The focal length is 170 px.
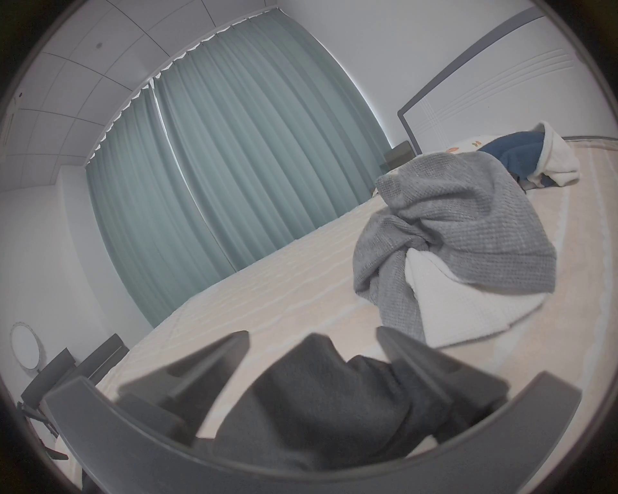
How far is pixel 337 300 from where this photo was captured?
233 mm

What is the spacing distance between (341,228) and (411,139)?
900 millimetres

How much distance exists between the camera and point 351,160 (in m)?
1.256

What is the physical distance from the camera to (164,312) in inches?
58.78

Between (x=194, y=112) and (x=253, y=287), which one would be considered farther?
(x=194, y=112)

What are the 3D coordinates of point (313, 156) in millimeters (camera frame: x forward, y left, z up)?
(1217, -44, 719)

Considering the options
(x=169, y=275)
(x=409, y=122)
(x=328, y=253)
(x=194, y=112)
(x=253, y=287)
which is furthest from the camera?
(x=169, y=275)

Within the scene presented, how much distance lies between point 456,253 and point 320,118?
1.497 meters

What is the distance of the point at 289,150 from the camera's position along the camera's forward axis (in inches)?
47.15

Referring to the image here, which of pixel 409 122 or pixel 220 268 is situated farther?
pixel 220 268

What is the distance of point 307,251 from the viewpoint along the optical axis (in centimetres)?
59.6

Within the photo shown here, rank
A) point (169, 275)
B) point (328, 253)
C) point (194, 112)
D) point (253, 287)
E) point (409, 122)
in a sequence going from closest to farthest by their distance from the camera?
point (328, 253) < point (253, 287) < point (409, 122) < point (194, 112) < point (169, 275)

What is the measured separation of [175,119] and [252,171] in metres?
1.029

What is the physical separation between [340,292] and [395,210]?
141 millimetres

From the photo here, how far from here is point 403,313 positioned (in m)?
0.125

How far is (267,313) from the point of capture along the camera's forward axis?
301 mm

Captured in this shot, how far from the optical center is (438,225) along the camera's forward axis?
0.360 ft

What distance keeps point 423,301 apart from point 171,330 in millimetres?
839

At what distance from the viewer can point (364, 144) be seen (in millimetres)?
1244

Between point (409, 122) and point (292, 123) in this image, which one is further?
point (292, 123)

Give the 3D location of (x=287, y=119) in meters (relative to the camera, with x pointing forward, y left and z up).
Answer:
(1.137, 0.168, 1.030)

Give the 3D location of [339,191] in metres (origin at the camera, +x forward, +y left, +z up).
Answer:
(1.284, -0.246, 0.448)

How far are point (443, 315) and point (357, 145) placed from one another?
1.496 metres
